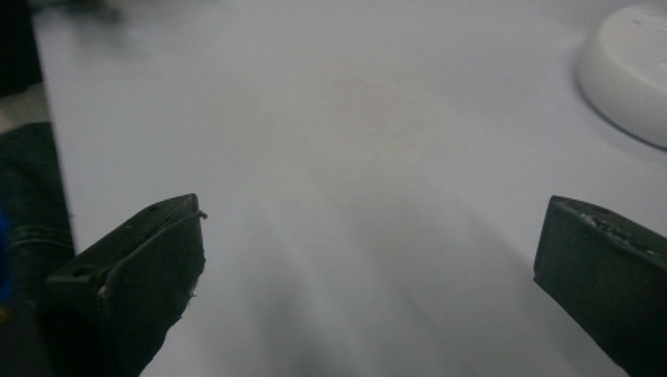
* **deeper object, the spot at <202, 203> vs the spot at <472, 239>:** The spot at <202, 203>.
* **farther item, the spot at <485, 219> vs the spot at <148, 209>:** The spot at <485, 219>.
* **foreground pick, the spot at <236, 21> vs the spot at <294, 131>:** The spot at <294, 131>.
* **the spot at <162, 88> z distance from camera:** 23.9 centimetres.
